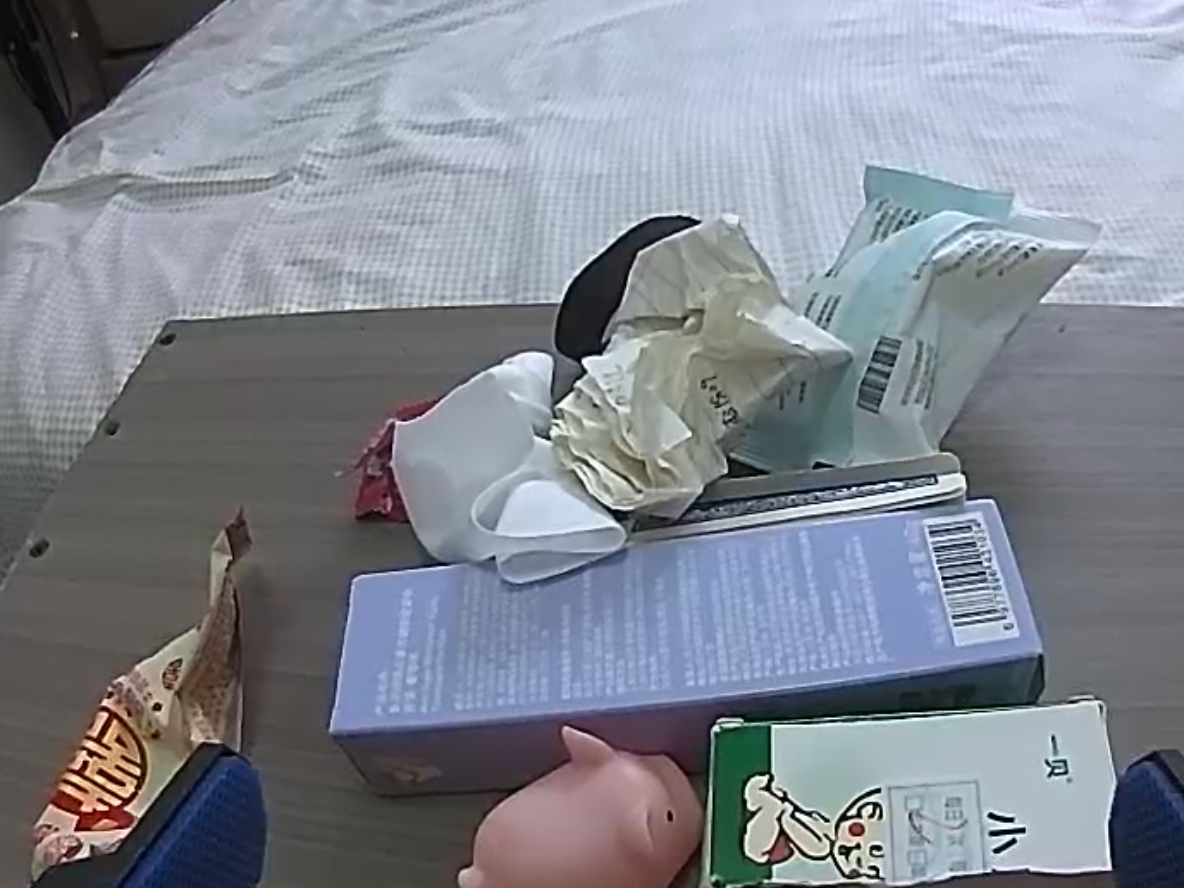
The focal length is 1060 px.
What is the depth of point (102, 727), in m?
0.23
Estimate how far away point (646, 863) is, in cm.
19.6
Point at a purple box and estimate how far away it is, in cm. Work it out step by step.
Location: (463, 672)
Opposite edges: (335, 697), (1030, 612)
Size in pixels = √((1030 − 335)² + (697 − 612)²) = 700 px
True size ≈ 15.0 cm
Depth = focal length × true size ÷ size in pixels = 1060 × 15.0 ÷ 700 = 22.7 cm
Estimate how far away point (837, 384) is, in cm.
27.3
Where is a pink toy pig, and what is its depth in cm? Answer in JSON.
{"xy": [598, 833], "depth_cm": 19.7}
